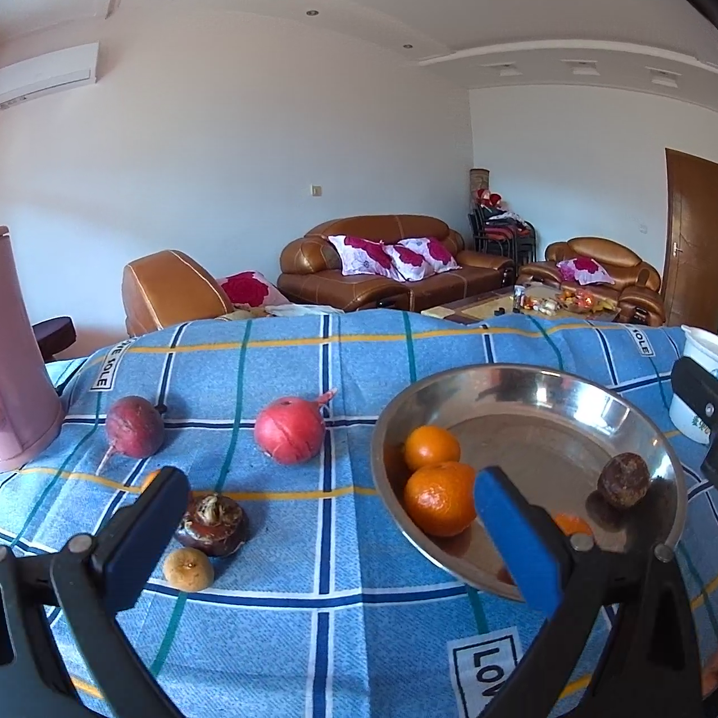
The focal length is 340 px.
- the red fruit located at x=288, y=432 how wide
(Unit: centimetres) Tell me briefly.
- Maybe 5.0 cm.
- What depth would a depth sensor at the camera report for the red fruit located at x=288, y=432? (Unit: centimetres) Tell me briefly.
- It's 22.5 cm away.
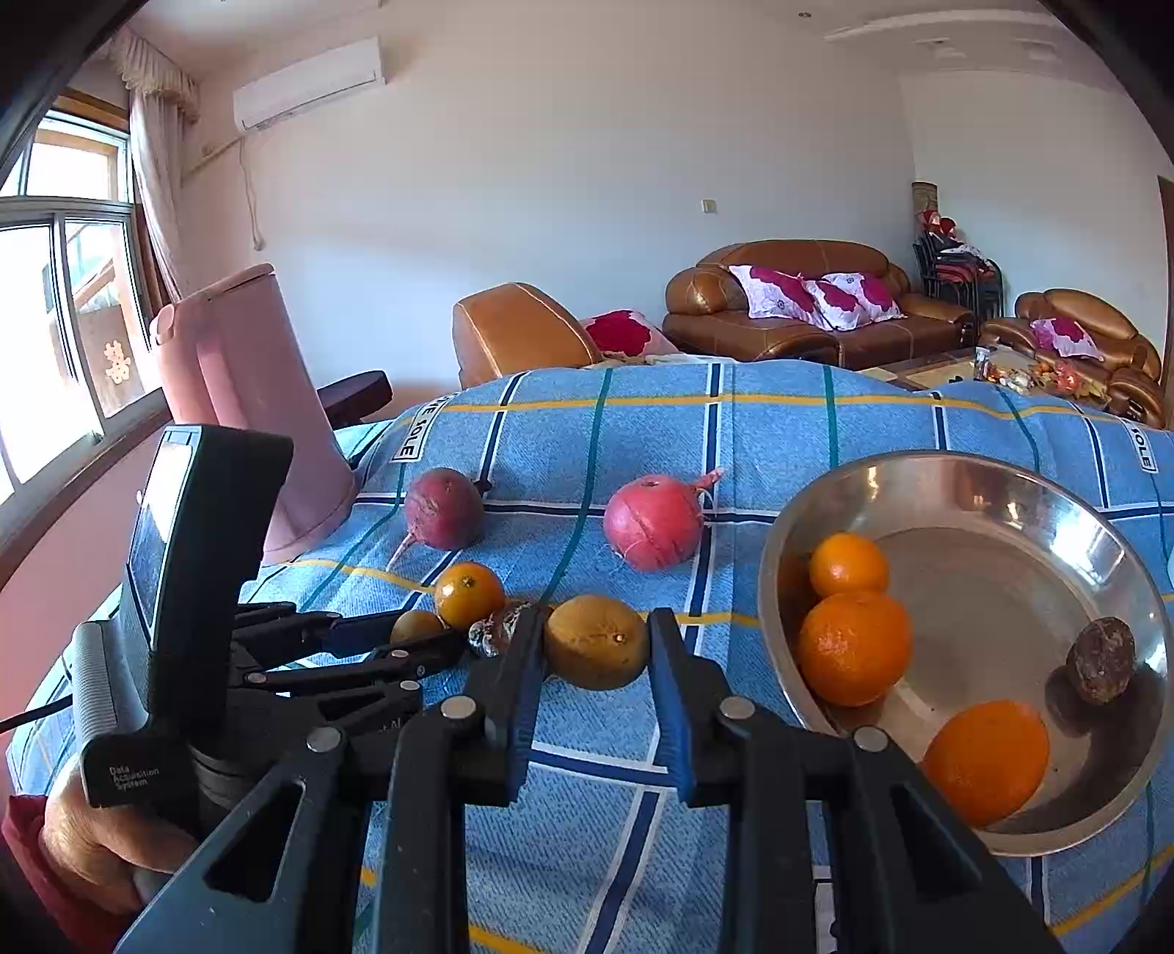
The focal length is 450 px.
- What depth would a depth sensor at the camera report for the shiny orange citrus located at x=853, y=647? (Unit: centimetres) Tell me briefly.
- It's 13.3 cm away.
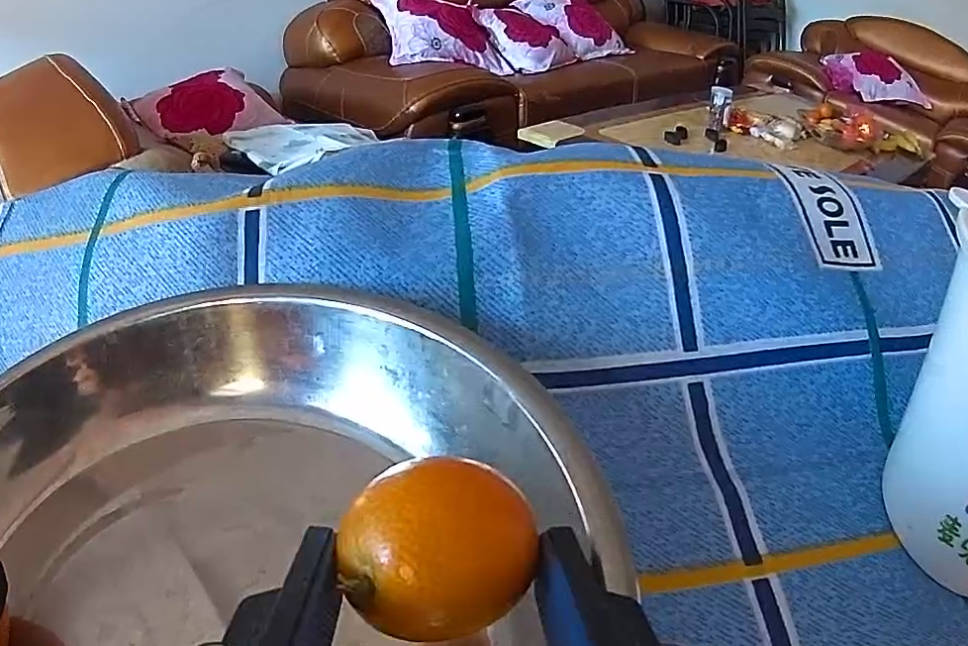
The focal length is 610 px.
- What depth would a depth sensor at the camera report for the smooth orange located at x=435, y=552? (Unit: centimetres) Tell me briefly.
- It's 10.0 cm away.
